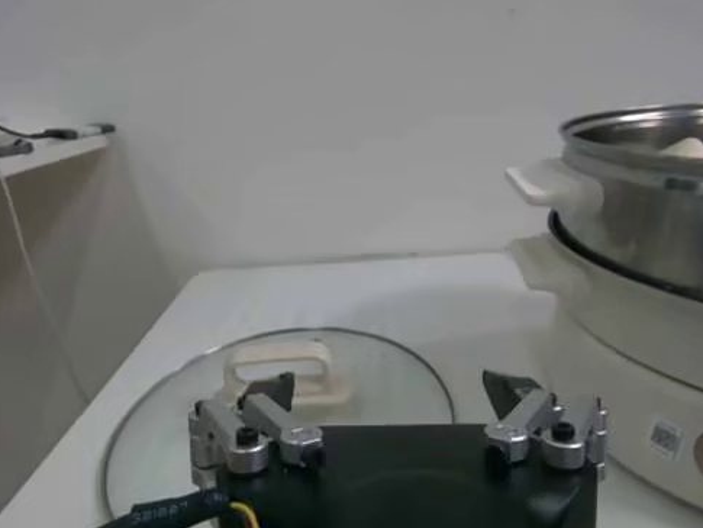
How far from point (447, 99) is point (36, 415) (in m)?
0.882

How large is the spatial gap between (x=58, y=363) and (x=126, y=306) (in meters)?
0.173

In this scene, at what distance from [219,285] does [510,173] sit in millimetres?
466

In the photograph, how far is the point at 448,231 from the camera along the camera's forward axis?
0.710m

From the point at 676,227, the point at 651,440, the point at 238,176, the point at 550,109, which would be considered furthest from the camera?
the point at 238,176

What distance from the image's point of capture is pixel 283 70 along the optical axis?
63.8cm

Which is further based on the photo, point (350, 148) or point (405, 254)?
point (405, 254)

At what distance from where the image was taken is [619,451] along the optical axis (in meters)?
0.313

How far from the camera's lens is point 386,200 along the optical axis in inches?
27.44

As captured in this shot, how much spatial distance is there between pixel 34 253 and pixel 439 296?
62.6 cm

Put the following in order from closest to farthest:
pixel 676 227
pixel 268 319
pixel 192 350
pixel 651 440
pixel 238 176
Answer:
1. pixel 676 227
2. pixel 651 440
3. pixel 192 350
4. pixel 268 319
5. pixel 238 176

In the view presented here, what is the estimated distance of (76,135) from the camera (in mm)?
620

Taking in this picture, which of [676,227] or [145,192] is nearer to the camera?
[676,227]

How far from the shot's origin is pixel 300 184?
695mm

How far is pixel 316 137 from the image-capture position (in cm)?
66.9

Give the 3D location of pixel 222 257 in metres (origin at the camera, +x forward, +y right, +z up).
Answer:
(0.741, -0.199, 0.010)

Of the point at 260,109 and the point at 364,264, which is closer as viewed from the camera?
the point at 260,109

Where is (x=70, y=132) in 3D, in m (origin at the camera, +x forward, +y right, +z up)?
(0.618, -0.360, 0.168)

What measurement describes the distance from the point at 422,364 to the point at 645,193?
0.877 feet

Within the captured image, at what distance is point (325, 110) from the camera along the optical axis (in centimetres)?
65.4

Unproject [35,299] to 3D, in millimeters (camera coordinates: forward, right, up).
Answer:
(775, -508, -57)

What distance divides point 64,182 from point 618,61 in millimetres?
790

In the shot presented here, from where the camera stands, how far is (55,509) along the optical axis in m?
0.346
